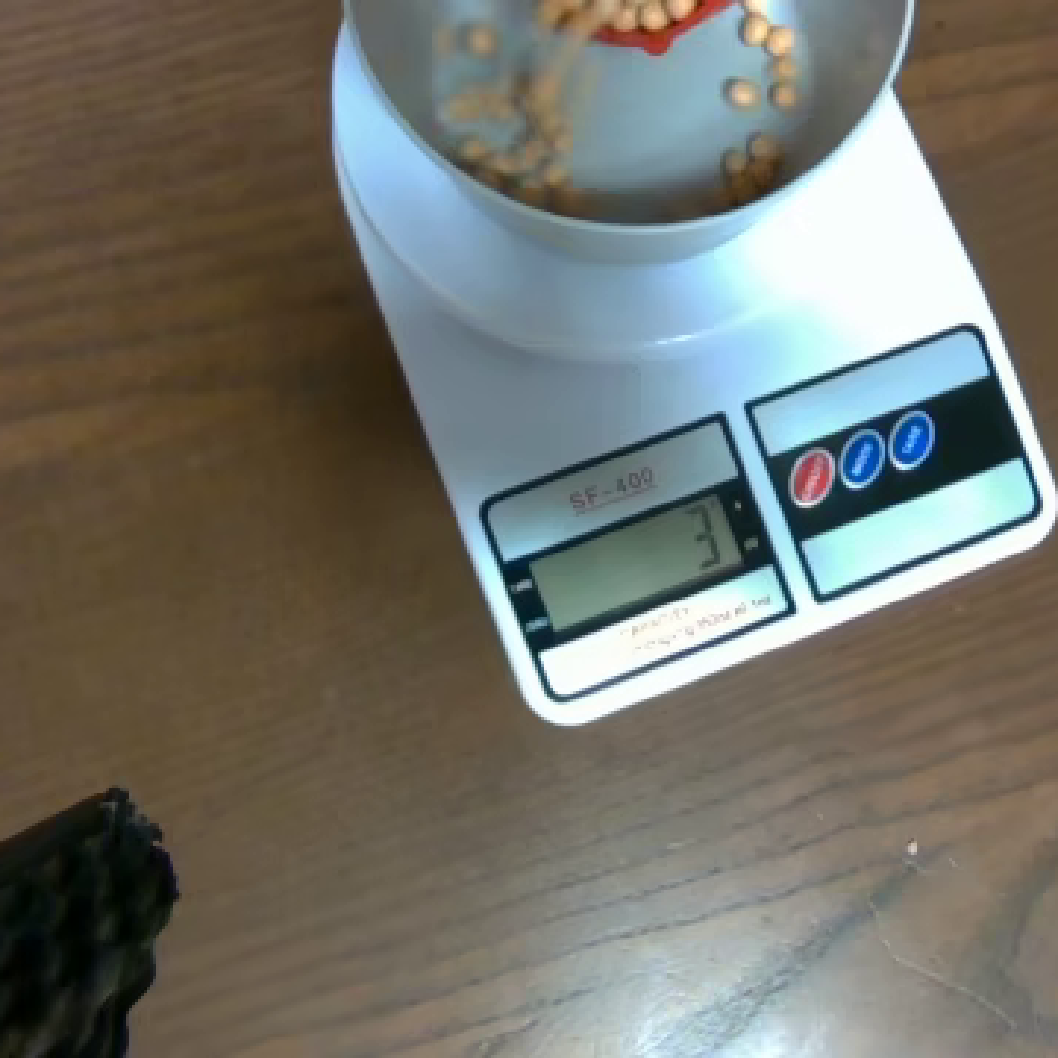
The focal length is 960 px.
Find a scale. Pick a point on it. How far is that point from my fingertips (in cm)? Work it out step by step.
Where the fingertips would meet: at (618, 868), depth ≈ 9.5 cm
Scale: at (733, 439), depth ≈ 24.7 cm
Forward = object depth − fingertip depth = 24.7 − 9.5 = 15.2 cm
Right of the fingertips ≈ 2.8 cm
Down from the fingertips ≈ -5.7 cm
Total distance = √(forward² + right² + down²) = √(15.2² + 2.8² + (-5.7)²) = 16.5 cm
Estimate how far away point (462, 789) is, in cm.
25.1
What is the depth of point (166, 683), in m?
0.251
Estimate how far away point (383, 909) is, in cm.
24.5
